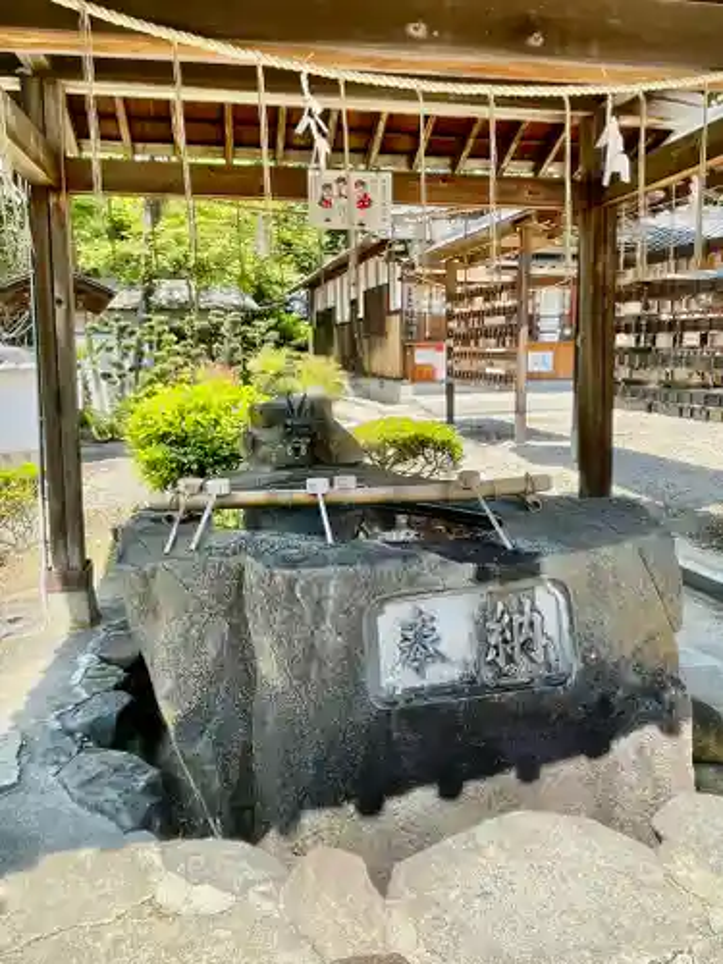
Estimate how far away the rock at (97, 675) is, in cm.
445.7
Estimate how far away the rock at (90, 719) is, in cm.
394.5
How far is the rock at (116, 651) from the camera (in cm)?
488.3
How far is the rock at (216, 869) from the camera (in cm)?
260.0
